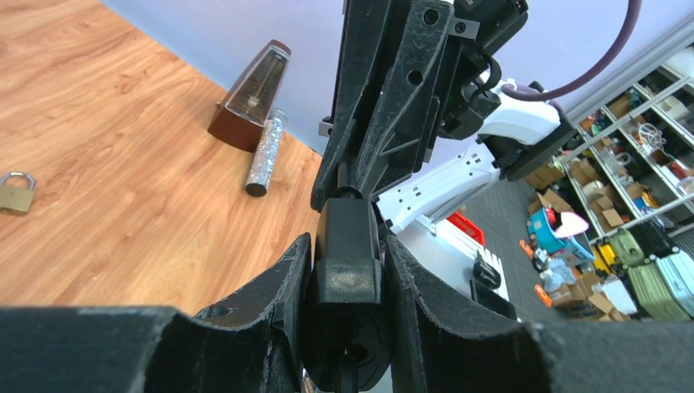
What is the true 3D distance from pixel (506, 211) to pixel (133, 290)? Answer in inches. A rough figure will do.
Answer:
148
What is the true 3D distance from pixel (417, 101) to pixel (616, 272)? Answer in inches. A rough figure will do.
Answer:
168
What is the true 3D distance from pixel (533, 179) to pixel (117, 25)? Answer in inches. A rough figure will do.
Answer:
194
